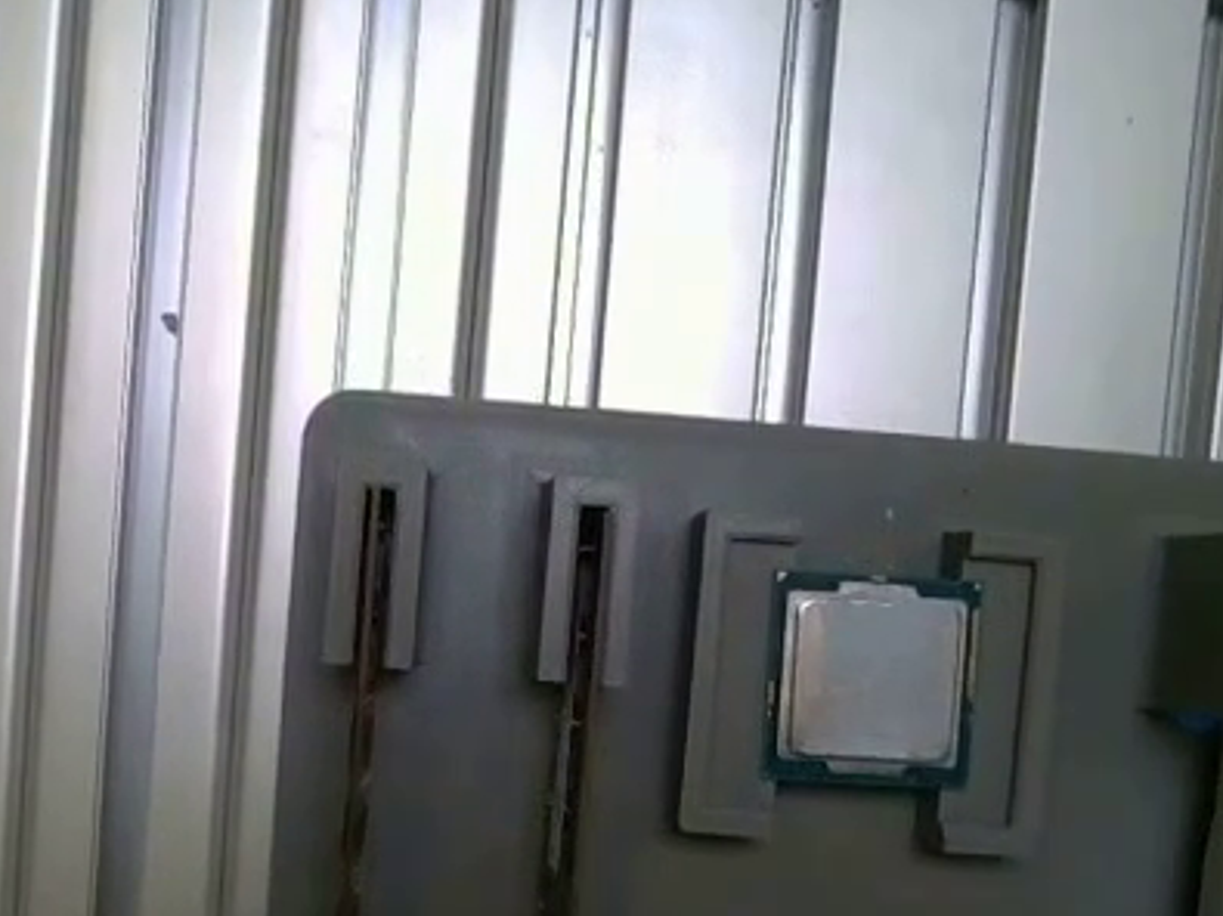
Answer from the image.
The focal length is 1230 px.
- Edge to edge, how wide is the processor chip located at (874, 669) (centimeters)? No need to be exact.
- roughly 3 cm
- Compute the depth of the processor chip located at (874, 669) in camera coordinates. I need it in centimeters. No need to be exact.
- About 21 cm from the camera.
